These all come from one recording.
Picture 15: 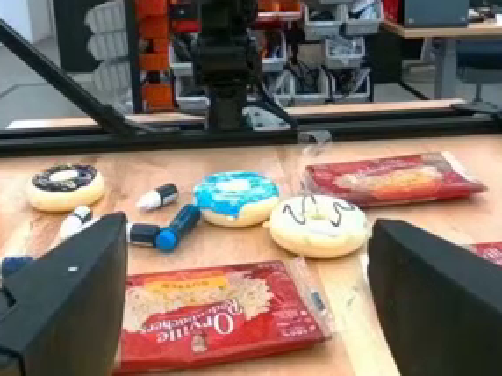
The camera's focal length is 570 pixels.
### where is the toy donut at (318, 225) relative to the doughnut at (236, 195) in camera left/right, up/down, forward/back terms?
0.066 m to the right, 0.020 m down and 0.058 m back

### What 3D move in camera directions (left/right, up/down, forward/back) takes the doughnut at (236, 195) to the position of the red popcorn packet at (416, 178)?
0.197 m to the right, 0.013 m up and 0.059 m forward

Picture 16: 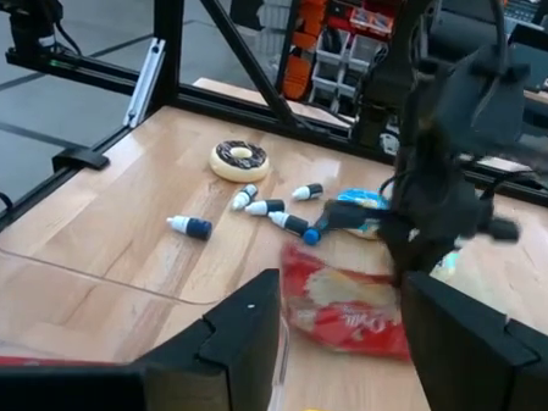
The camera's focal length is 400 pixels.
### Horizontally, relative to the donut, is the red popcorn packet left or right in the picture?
Right

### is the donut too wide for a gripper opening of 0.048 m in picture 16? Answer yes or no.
Yes

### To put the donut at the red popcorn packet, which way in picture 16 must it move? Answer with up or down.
Down

